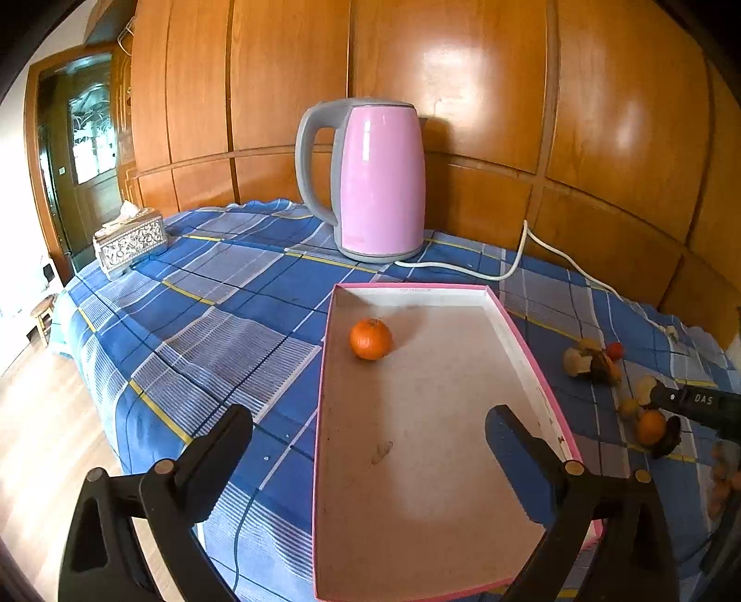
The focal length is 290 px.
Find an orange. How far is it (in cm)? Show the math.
Position in the image: (369, 335)
Edges: (349, 343), (391, 336)
Size in the image = sqrt((391 - 349)^2 + (343 - 336)^2) = 43 px
True size ≈ 3.8 cm
Distance = focal length * true size / size in the image = 290 * 3.8 / 43 = 25.6 cm
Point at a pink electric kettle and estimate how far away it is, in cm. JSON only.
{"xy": [376, 176], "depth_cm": 34.7}
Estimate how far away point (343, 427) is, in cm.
21.2
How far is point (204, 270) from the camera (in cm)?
42.2
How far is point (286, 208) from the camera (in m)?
0.64
